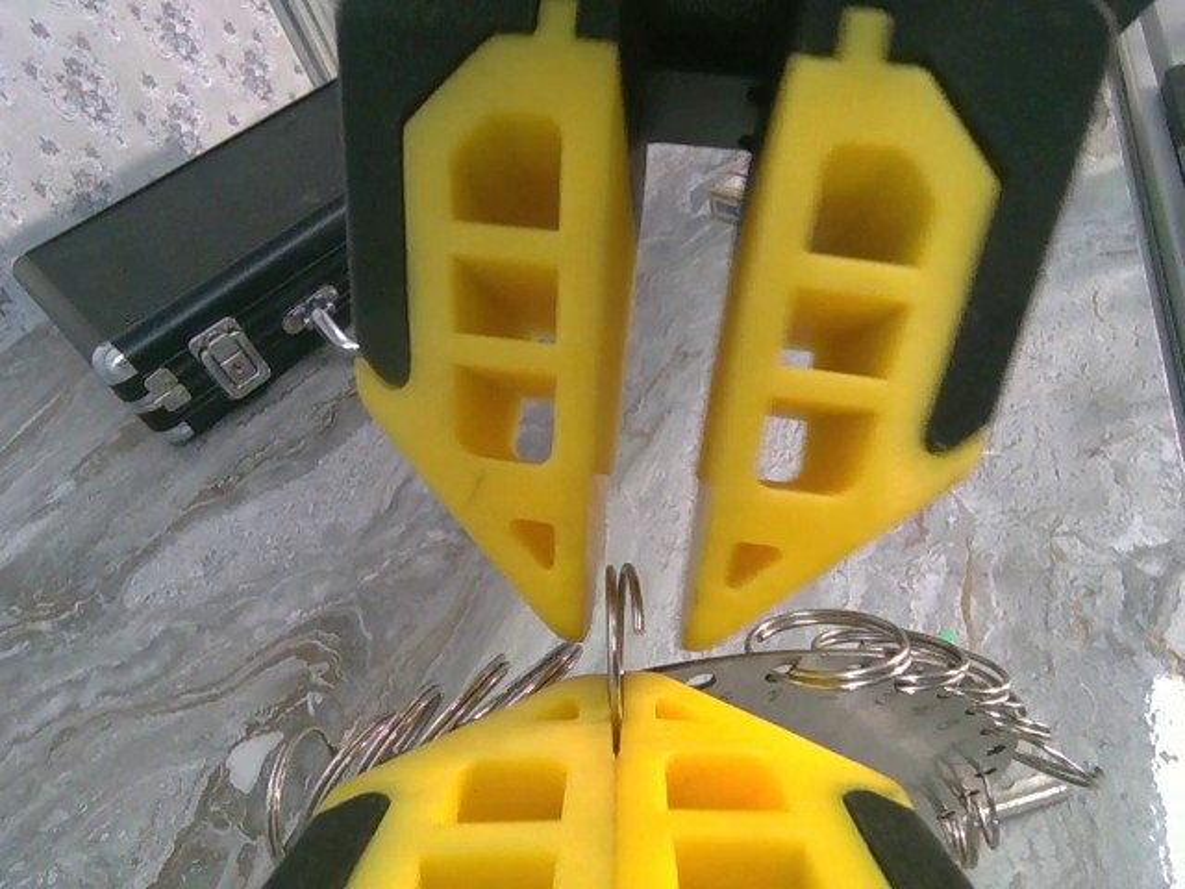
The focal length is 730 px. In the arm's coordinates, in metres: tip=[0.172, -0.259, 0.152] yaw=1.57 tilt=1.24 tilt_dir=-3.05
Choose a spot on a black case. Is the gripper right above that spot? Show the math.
Black case: at (174, 286)
Going straight down, the gripper lands at: (611, 719)
Offset right in the picture ~ -0.249 m
Offset up in the picture ~ 0.281 m
Picture right, in the arm's axes = (cos(yaw), sin(yaw)) = (cos(1.57), sin(1.57)) = (0.001, 1.000)
Picture up, in the arm's axes = (-sin(yaw), cos(yaw)) = (-1.000, 0.001)
Move = offset right * picture right + offset up * picture up = -0.249 * (0.001, 1.000) + 0.281 * (-1.000, 0.001) = (-0.281, -0.249) m
Goal = tip + move = (0.172, -0.259) + (-0.281, -0.249) = (-0.109, -0.508) m
Length of the move = sqrt((-0.281)**2 + (-0.249)**2) = 0.375 m
Lined up (within 0.02 m)? 0.375 >= 0.02, so no
